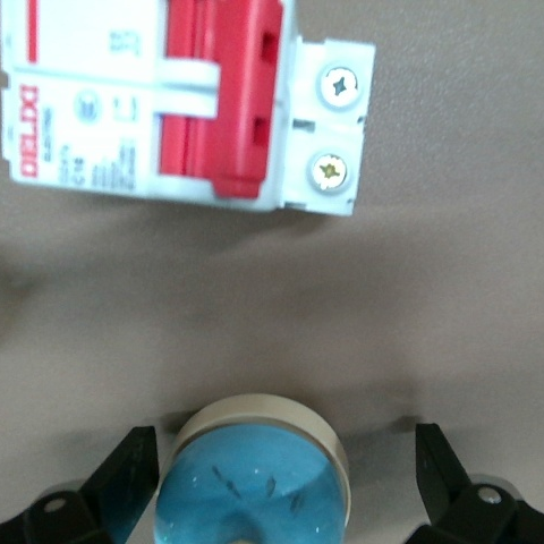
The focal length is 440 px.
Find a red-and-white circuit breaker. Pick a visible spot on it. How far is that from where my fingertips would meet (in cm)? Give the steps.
Where the fingertips would meet: at (286, 433), depth ≈ 16.4 cm
Red-and-white circuit breaker: at (178, 102), depth ≈ 6.7 cm
Forward = object depth - fingertip depth = 6.7 - 16.4 = -9.7 cm
Right of the fingertips ≈ -1.0 cm
Down from the fingertips ≈ -8.6 cm
Distance = sqrt(forward^2 + right^2 + down^2) = sqrt((-9.7)^2 + (-1.0)^2 + (-8.6)^2) = 13.0 cm
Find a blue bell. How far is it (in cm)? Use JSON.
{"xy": [257, 489], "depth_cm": 11.6}
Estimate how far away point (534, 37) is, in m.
0.128
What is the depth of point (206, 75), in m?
0.066
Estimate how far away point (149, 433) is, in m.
0.142
